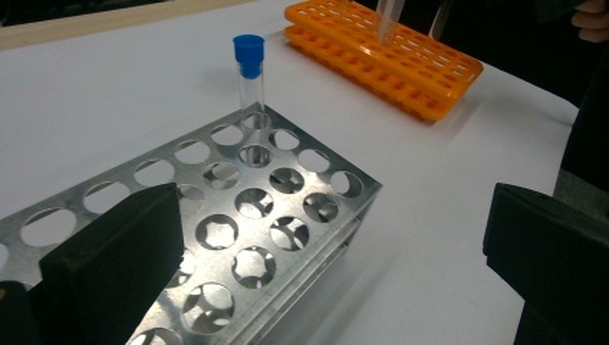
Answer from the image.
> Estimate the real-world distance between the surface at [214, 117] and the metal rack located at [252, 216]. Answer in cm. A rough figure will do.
18
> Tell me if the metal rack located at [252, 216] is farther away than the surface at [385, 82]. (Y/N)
N
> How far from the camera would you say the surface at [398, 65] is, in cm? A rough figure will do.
35
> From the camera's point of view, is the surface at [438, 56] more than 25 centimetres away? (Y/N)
Y
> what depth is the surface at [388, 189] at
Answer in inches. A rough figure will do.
11
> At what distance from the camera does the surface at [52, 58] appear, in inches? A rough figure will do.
12
